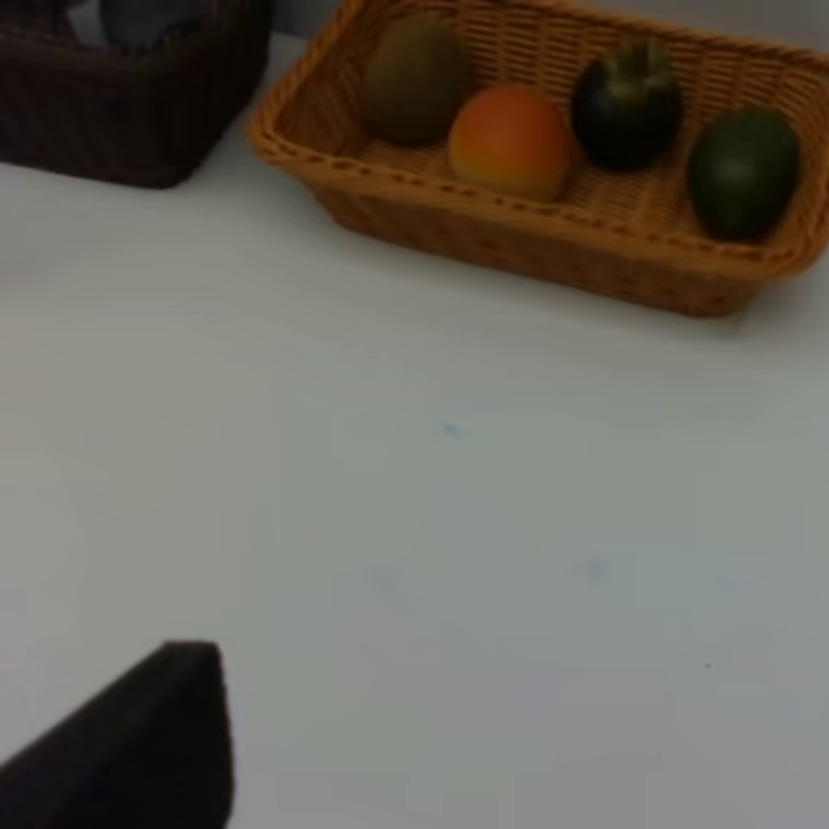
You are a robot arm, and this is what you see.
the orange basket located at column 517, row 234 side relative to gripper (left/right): left
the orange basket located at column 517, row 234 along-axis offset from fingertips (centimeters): 42
